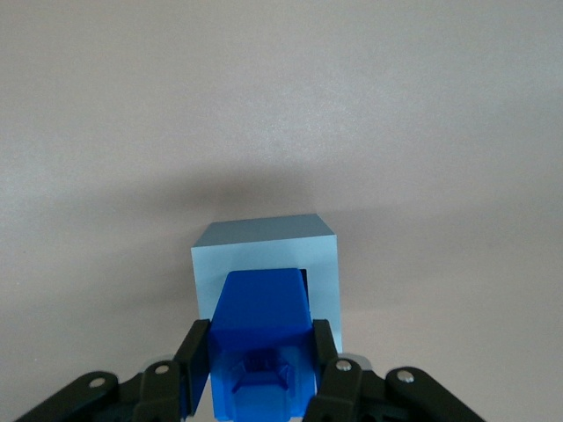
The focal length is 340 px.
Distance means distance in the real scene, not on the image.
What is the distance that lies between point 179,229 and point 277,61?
0.156 metres

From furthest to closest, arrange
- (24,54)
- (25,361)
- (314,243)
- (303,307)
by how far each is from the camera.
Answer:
(25,361), (24,54), (314,243), (303,307)

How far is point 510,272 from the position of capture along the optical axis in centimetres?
30.3

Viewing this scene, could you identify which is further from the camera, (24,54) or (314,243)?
(24,54)

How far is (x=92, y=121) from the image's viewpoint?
0.859 ft

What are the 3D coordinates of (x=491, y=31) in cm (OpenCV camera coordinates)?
(16.4, -14.4, 26.8)

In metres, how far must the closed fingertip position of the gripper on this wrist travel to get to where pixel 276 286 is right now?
0.028

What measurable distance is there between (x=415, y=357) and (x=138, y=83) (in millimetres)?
335

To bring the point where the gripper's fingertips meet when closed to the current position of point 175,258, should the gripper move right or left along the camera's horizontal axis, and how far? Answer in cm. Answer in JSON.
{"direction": "left", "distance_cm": 8.2}

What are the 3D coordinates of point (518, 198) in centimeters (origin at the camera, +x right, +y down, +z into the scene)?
(20.3, -1.2, 29.2)

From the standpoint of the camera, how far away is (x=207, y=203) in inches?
10.93

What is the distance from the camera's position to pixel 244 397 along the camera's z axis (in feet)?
0.418

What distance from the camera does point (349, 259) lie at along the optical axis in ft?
0.958

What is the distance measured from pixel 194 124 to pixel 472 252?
0.261 meters

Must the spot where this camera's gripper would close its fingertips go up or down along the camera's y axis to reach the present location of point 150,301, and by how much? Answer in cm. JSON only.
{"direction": "down", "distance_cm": 2.4}

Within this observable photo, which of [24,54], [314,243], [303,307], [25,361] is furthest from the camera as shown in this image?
[25,361]

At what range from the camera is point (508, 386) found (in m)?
0.323

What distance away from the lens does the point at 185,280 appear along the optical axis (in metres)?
0.287

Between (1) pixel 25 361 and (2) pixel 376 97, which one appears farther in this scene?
(1) pixel 25 361

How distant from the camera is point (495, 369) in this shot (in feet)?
1.046

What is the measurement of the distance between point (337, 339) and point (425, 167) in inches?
6.36

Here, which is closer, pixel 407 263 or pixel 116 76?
pixel 116 76

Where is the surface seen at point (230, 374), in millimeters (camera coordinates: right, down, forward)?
(-23, 67, 138)

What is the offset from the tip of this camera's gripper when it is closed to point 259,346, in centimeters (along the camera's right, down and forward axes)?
(-0.1, 0.2, -1.7)

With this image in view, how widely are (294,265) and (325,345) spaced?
0.083 m

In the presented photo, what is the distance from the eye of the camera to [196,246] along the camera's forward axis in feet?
0.666

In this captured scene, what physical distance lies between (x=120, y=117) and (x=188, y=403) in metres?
0.225
